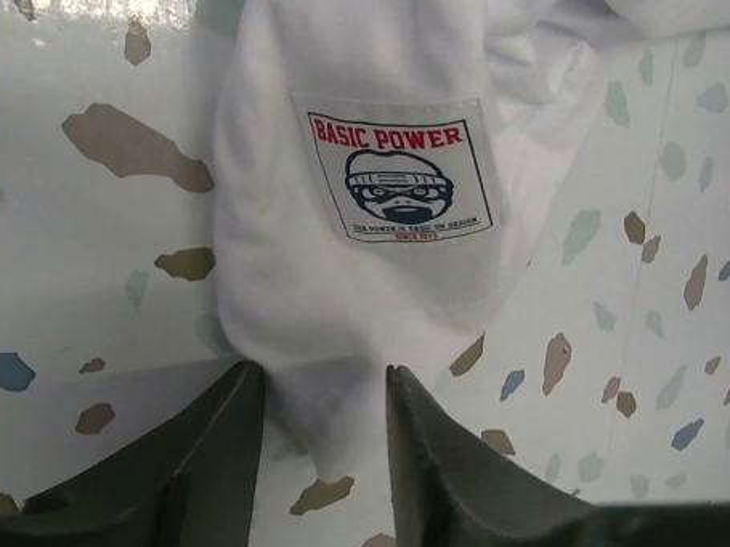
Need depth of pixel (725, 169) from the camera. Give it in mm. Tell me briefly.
The distance from the camera to pixel (725, 169) is 225 mm.

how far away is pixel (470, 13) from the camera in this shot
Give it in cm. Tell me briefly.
In this image, the depth of pixel (470, 13) is roughly 10.0 cm.

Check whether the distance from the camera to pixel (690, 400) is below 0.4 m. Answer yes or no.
Yes.

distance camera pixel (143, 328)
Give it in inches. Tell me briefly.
Pixel (143, 328) sits 5.3 in from the camera.

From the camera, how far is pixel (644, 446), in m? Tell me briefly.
The range from the camera to pixel (644, 446) is 0.242 m.

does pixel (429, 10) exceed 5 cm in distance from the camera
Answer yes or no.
Yes.

